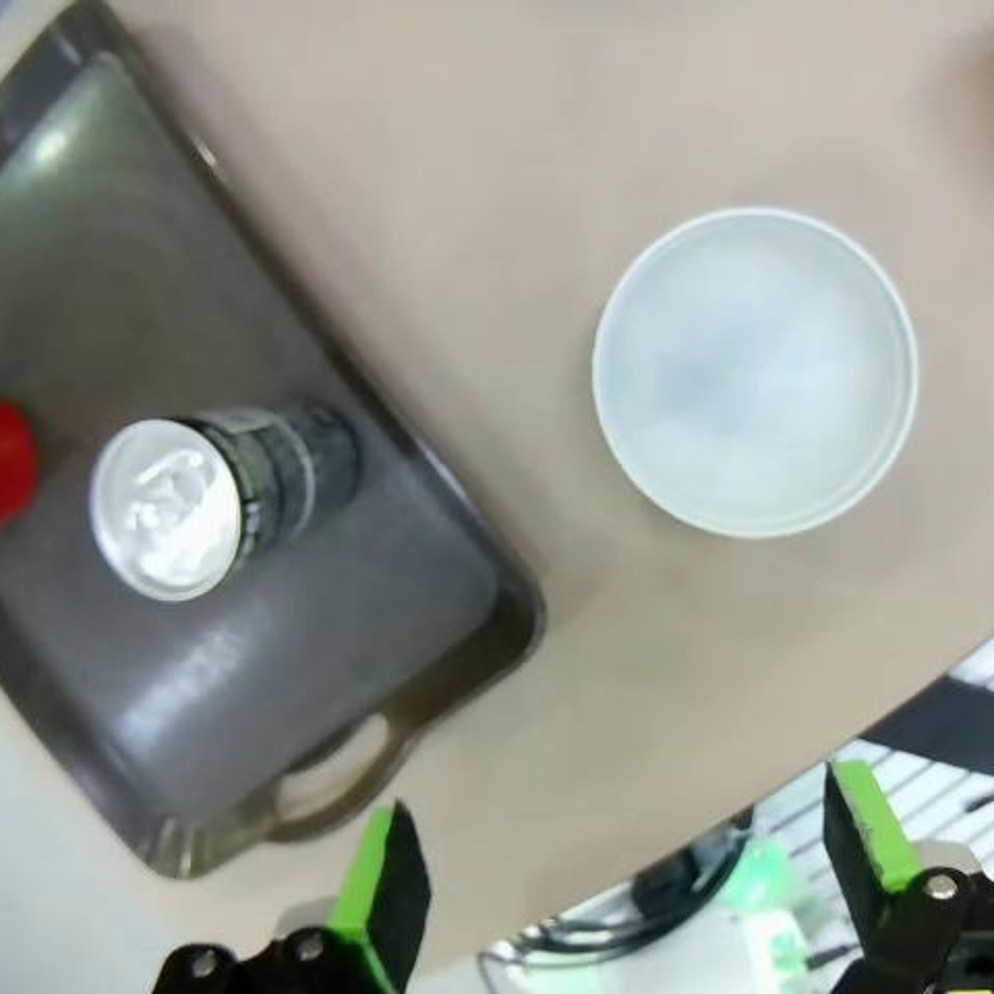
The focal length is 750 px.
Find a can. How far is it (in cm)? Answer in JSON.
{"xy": [195, 495], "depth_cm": 19.1}
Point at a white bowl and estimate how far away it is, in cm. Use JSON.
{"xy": [756, 367], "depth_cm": 29.1}
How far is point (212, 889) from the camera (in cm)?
35.0
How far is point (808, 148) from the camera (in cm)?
27.6
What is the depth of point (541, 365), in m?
0.291
